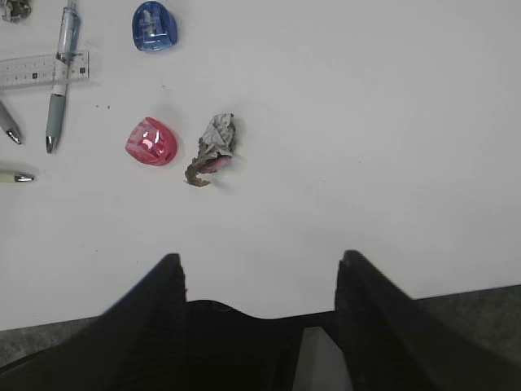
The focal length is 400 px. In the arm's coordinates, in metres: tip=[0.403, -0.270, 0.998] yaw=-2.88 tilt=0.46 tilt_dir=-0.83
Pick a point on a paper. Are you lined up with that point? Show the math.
Paper: pixel (217, 140)
Where the gripper would land: (311, 204)
Offset right in the image ≈ -0.080 m
Offset up in the image ≈ 0.054 m
Image right, in the arm's axes = (cos(yaw), sin(yaw)) = (cos(-2.88), sin(-2.88)) = (-0.966, -0.259)
Image up, in the arm's axes = (-sin(yaw), cos(yaw)) = (0.259, -0.966)
Move = offset right × image right + offset up × image up = -0.080 × (-0.966, -0.259) + 0.054 × (0.259, -0.966) = (0.091, -0.031) m
Goal = tip + move = (0.403, -0.270) + (0.091, -0.031) = (0.494, -0.301) m
Distance to move = √(0.091² + (-0.031)²) = 0.096 m
Lined up (within 0.02 m)? 0.096 ≥ 0.02, so no
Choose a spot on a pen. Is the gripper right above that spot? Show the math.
Pen: pixel (69, 19)
Where the gripper would land: (311, 204)
Offset right in the image ≈ -0.225 m
Offset up in the image ≈ 0.171 m
Image right, in the arm's axes = (cos(yaw), sin(yaw)) = (cos(-2.88), sin(-2.88)) = (-0.966, -0.259)
Image up, in the arm's axes = (-sin(yaw), cos(yaw)) = (0.259, -0.966)
Move = offset right × image right + offset up × image up = -0.225 × (-0.966, -0.259) + 0.171 × (0.259, -0.966) = (0.262, -0.107) m
Goal = tip + move = (0.403, -0.270) + (0.262, -0.107) = (0.665, -0.377) m
Distance to move = √(0.262² + (-0.107)²) = 0.283 m
Lined up (within 0.02 m)? 0.283 ≥ 0.02, so no
